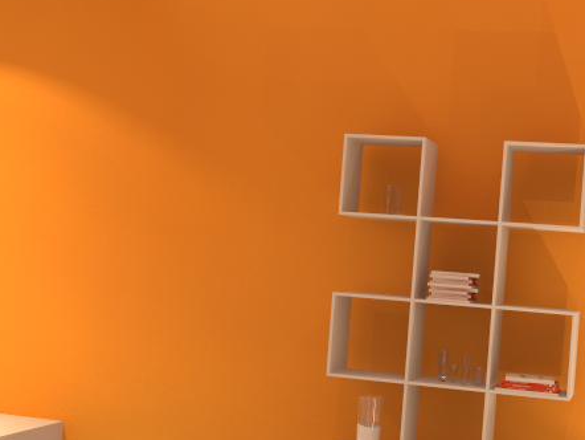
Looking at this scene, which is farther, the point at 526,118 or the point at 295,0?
the point at 295,0

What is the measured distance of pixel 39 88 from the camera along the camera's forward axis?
6.77 meters

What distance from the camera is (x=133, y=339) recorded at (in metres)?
6.52

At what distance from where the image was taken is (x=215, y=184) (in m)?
6.43

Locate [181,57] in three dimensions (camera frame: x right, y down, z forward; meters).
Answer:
(-0.61, -0.89, 6.52)

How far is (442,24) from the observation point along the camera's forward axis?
611 centimetres

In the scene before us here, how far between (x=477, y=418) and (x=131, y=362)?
1.93 m

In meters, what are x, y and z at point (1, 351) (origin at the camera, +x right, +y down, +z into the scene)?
(-1.67, 0.76, 6.75)

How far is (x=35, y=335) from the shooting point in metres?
6.70

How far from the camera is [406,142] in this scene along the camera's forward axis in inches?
231

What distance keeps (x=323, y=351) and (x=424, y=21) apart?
1807mm

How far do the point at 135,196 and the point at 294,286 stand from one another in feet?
3.44

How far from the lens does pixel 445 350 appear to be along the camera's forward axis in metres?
5.79

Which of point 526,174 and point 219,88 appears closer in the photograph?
point 526,174

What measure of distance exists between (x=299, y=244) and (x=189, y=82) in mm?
1094

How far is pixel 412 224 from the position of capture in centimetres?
610

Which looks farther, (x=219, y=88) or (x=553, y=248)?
(x=219, y=88)

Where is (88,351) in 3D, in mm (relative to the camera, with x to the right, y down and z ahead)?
(-1148, 741, 6594)

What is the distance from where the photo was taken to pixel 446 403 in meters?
6.00

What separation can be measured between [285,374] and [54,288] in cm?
144

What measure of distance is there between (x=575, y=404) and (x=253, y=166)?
6.89 ft
